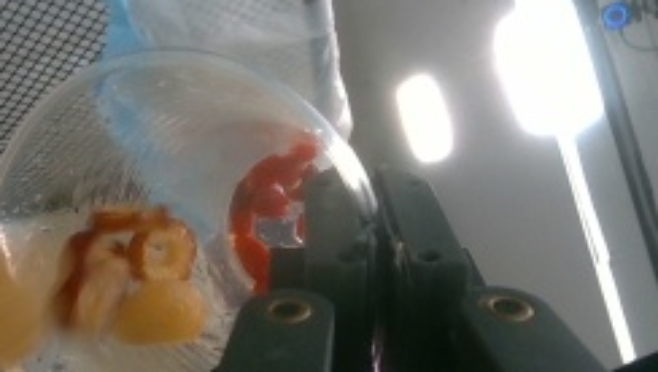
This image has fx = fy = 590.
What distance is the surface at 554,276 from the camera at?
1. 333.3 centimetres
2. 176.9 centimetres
1
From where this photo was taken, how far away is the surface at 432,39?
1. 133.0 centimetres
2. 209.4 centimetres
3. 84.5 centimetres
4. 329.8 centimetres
4
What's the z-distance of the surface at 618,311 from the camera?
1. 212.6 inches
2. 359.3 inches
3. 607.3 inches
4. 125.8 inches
4
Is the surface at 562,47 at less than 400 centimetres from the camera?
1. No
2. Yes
2
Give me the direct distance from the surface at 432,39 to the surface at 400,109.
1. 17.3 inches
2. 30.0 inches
1
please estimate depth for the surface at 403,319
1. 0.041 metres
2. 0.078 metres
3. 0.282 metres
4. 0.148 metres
2
